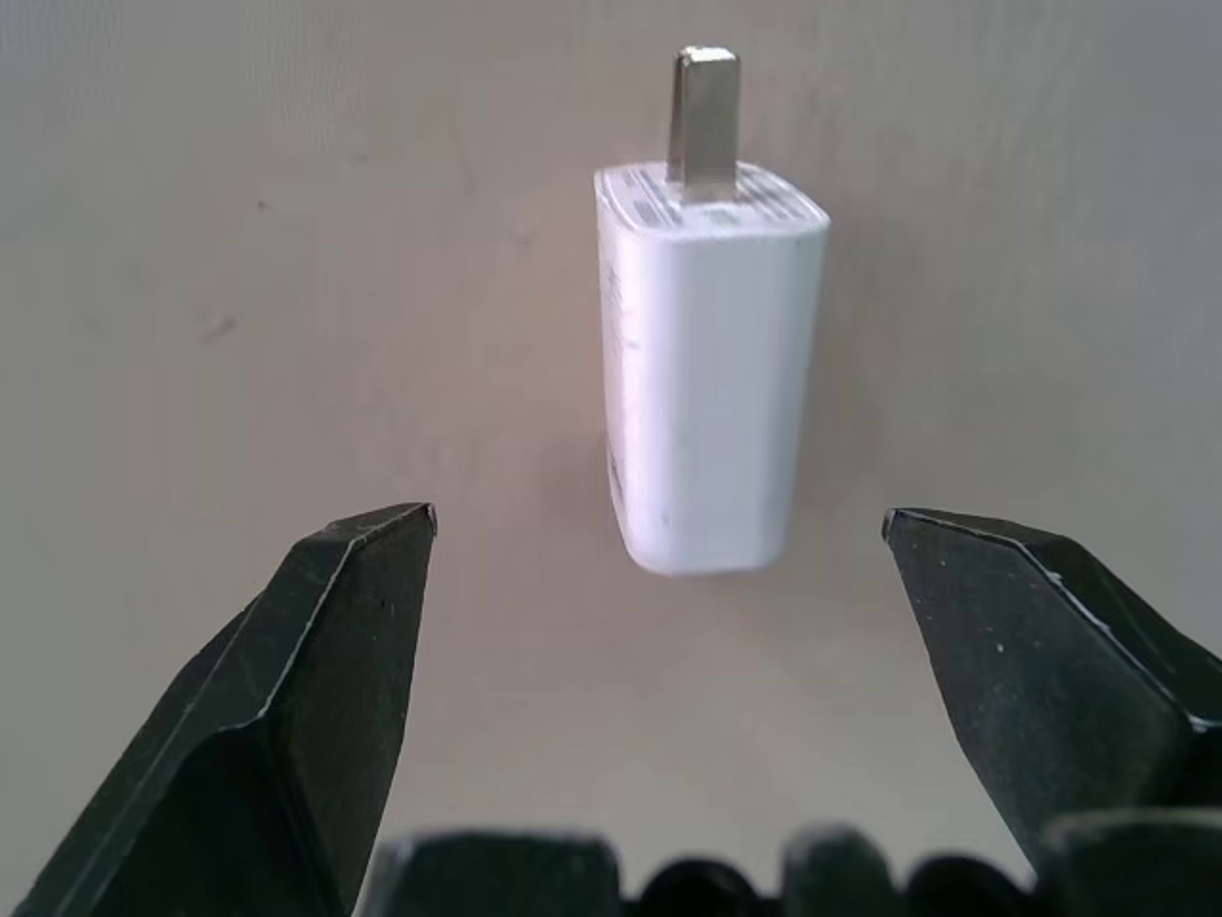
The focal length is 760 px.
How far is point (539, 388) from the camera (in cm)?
13.4
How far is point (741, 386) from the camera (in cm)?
9.8
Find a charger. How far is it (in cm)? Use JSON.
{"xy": [705, 365], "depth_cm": 9.6}
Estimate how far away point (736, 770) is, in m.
0.177
